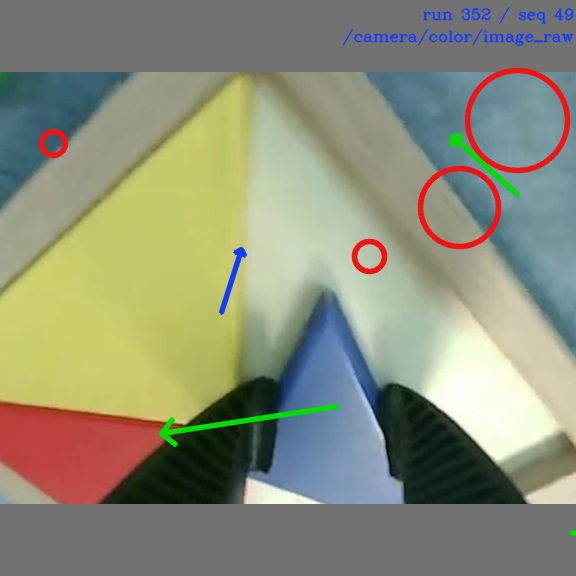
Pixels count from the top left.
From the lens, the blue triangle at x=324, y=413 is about 0.116 m away.
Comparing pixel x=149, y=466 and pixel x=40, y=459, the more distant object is pixel x=40, y=459.
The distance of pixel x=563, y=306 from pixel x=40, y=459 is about 0.115 m.
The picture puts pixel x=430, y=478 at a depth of 0.093 m.
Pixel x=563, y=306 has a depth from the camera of 0.109 m.
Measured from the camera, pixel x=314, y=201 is 0.102 m away.
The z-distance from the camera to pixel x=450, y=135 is 0.096 m.
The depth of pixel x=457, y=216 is 0.096 m.
